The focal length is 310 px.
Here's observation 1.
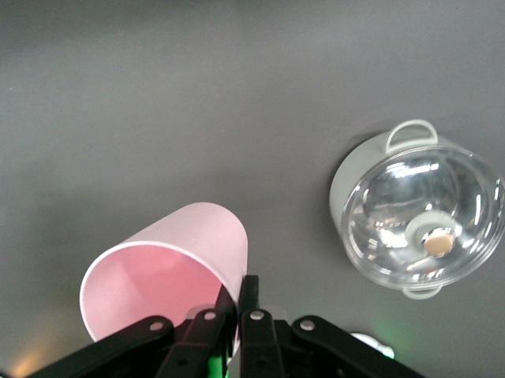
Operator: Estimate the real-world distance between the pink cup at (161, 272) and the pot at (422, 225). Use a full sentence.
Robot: The estimated distance from the pot at (422, 225) to the pink cup at (161, 272) is 36.4 centimeters.
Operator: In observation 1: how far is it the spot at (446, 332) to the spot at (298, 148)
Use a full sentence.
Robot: Between the spot at (446, 332) and the spot at (298, 148), the distance is 55.6 centimeters.
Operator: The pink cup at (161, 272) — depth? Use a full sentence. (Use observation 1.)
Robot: The distance from the camera to the pink cup at (161, 272) is 19.8 centimeters.
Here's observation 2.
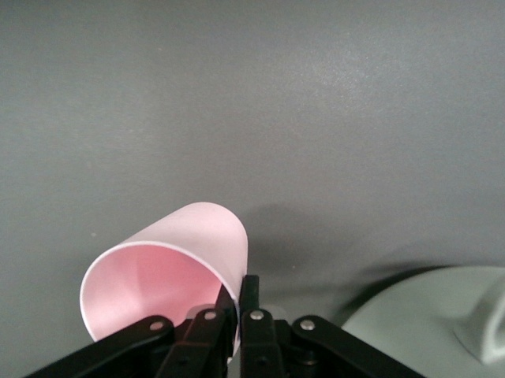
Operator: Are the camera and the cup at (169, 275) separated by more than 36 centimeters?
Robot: No.
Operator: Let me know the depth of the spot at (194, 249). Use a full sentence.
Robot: The spot at (194, 249) has a depth from the camera of 13.3 centimeters.
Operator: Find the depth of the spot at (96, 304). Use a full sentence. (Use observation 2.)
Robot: The picture puts the spot at (96, 304) at a depth of 14.6 centimeters.
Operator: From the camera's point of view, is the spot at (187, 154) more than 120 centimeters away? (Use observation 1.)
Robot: No.
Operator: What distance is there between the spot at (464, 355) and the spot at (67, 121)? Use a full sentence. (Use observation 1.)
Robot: The spot at (67, 121) lies at a distance from the spot at (464, 355) of about 101.1 centimeters.
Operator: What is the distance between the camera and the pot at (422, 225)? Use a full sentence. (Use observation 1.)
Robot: The pot at (422, 225) appears at a camera distance of 41.7 centimeters.
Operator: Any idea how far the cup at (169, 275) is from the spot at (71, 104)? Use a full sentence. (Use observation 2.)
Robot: The segment joining the cup at (169, 275) and the spot at (71, 104) has a length of 17.8 centimeters.
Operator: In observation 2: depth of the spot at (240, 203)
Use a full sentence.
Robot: Along the camera's viewing axis, the spot at (240, 203) is 25.8 centimeters out.
